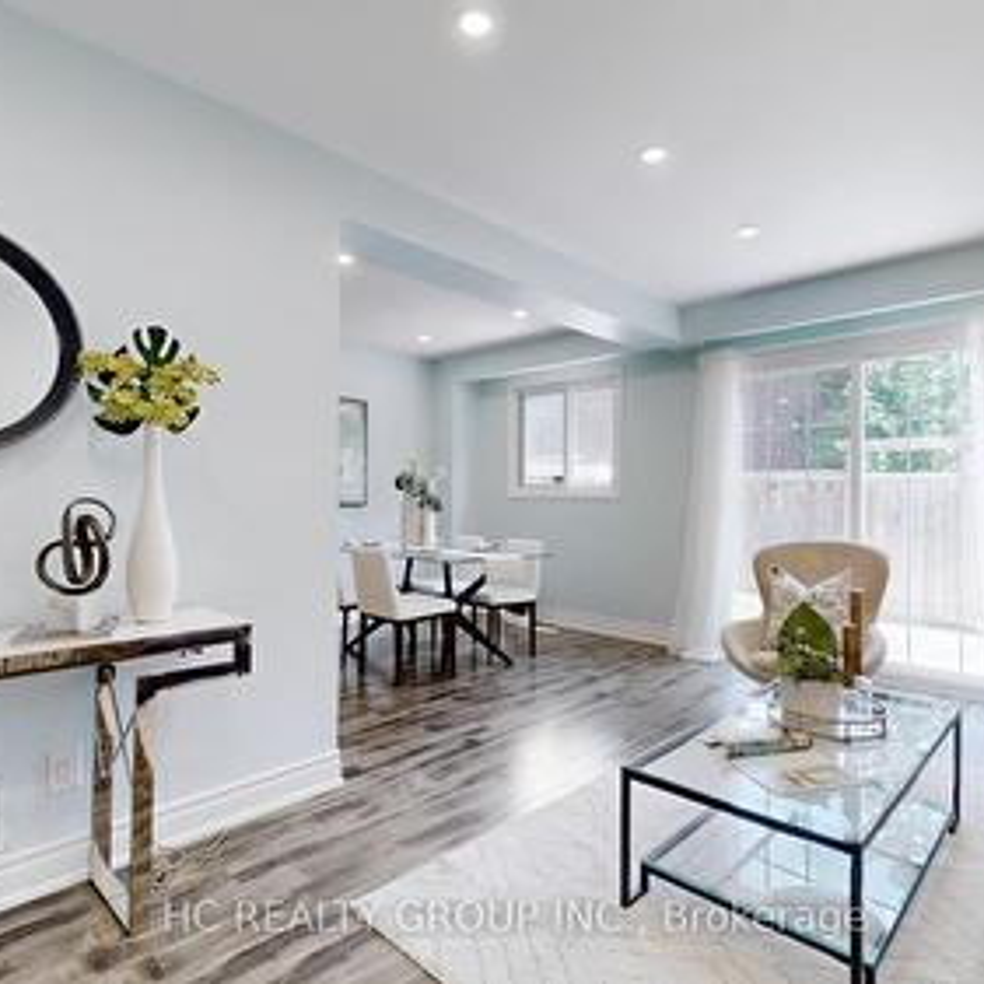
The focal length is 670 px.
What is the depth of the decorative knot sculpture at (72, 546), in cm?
188.5
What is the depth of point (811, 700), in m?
2.072
